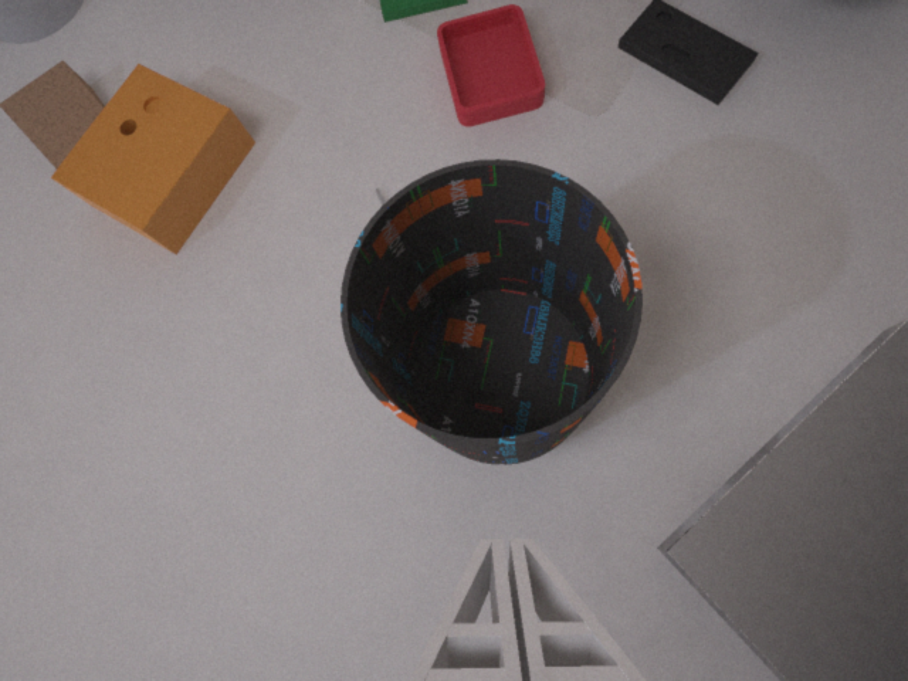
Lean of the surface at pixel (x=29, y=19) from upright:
0°
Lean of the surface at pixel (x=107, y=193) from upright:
90°
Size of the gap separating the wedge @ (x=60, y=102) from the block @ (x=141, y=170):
2 centimetres
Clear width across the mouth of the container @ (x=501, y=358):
10 centimetres
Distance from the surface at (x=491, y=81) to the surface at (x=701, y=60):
13 centimetres
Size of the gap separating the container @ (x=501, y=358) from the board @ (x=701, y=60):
16 centimetres
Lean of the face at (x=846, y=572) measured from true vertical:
90°
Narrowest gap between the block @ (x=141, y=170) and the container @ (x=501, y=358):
17 centimetres
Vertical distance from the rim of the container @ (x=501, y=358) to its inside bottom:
13 centimetres
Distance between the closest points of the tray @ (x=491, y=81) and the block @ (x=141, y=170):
13 centimetres
